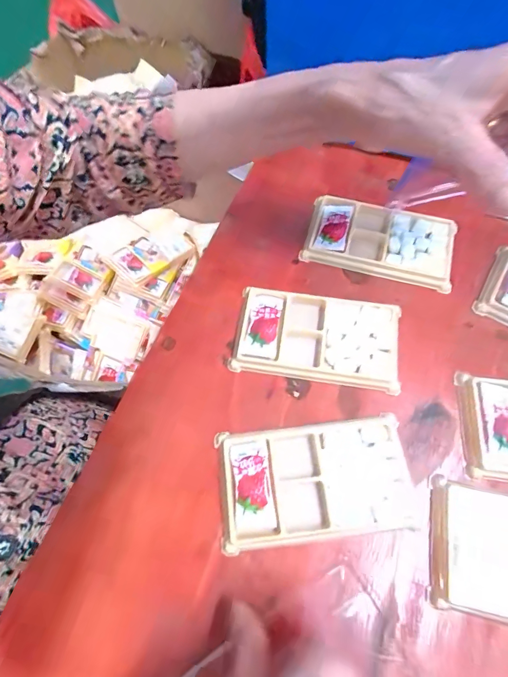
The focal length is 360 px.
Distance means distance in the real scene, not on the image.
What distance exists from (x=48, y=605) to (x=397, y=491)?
24.9 cm

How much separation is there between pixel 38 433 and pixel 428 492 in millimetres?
312

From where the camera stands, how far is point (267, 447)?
260 mm

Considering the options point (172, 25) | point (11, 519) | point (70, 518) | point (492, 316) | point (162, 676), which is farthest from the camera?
point (172, 25)

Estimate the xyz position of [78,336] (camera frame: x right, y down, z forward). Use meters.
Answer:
(-0.282, -0.003, 0.572)

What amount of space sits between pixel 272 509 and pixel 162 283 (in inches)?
16.73

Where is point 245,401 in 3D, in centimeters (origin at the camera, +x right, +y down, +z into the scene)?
(-0.7, 5.1, 28.7)

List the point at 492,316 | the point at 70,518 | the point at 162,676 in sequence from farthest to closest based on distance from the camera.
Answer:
the point at 492,316
the point at 70,518
the point at 162,676

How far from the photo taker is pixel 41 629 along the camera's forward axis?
0.765 feet

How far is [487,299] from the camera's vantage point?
1.020 feet

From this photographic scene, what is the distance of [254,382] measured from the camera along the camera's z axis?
0.960 feet

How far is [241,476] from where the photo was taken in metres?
0.25

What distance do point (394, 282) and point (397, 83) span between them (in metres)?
0.18

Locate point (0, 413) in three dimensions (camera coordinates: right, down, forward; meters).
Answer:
(-0.216, 0.064, 0.304)

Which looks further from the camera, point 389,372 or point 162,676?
point 389,372

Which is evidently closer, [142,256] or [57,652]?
[57,652]

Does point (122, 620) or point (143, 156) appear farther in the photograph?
point (143, 156)

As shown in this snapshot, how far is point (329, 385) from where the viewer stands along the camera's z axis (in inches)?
11.41

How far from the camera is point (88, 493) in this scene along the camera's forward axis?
273 mm

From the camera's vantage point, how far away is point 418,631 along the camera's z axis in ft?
0.74

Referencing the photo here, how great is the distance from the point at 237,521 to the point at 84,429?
18.2 cm

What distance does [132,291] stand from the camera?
56.1 cm

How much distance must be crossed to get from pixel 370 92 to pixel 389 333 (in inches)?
6.76
